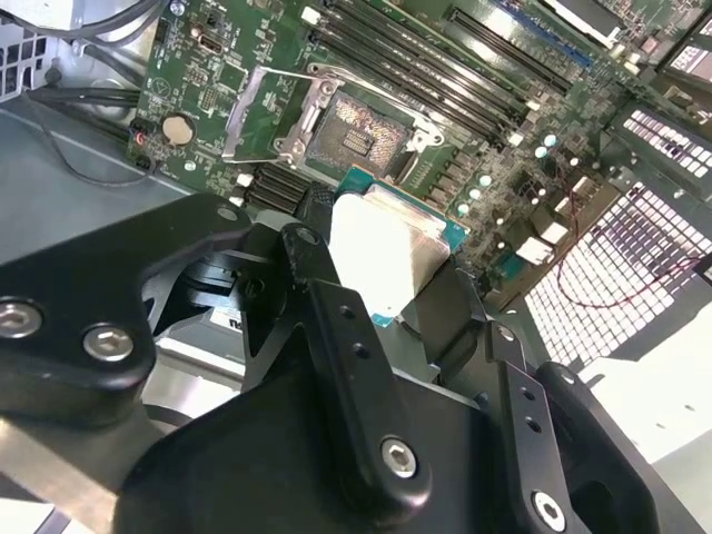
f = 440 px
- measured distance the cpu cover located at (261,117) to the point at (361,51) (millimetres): 79
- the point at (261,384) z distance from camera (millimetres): 72
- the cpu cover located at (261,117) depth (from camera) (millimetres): 299
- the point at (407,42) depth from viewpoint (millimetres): 268
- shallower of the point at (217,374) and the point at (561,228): point at (217,374)
